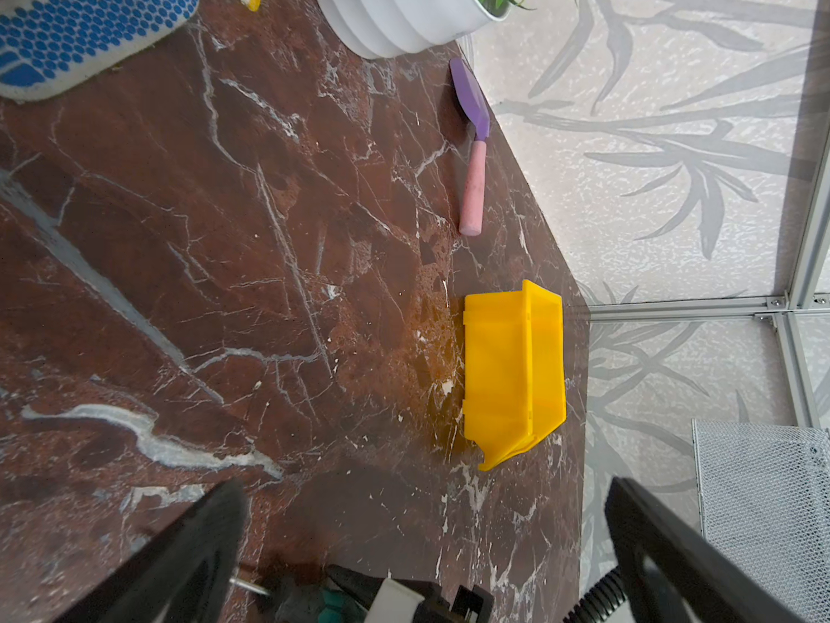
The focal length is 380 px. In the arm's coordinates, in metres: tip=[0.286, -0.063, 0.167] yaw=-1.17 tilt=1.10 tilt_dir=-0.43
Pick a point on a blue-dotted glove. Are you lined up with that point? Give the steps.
Blue-dotted glove: at (41, 39)
Going straight down, the gripper lands at: (160, 432)
Error right in the picture ≈ -0.063 m
Error up in the picture ≈ 0.155 m
Picture right, in the arm's axes = (cos(yaw), sin(yaw)) = (cos(-1.17), sin(-1.17)) = (0.390, -0.921)
Picture up, in the arm's axes = (-sin(yaw), cos(yaw)) = (0.921, 0.390)
Move = error right * picture right + error up * picture up = -0.063 * (0.390, -0.921) + 0.155 * (0.921, 0.390) = (0.118, 0.118) m
New position = tip + move = (0.286, -0.063) + (0.118, 0.118) = (0.404, 0.055) m
Length of the move = sqrt(0.118^2 + 0.118^2) = 0.167 m
Lined up (within 0.02 m)? 0.167 >= 0.02, so no
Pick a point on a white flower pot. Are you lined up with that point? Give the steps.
White flower pot: at (398, 2)
Going straight down, the gripper lands at: (160, 432)
Error right in the picture ≈ 0.085 m
Error up in the picture ≈ 0.254 m
Picture right, in the arm's axes = (cos(yaw), sin(yaw)) = (cos(-1.17), sin(-1.17)) = (0.390, -0.921)
Picture up, in the arm's axes = (-sin(yaw), cos(yaw)) = (0.921, 0.390)
Move = error right * picture right + error up * picture up = 0.085 * (0.390, -0.921) + 0.254 * (0.921, 0.390) = (0.267, 0.021) m
New position = tip + move = (0.286, -0.063) + (0.267, 0.021) = (0.553, -0.042) m
Length of the move = sqrt(0.267^2 + 0.021^2) = 0.268 m
Lined up (within 0.02 m)? 0.268 >= 0.02, so no
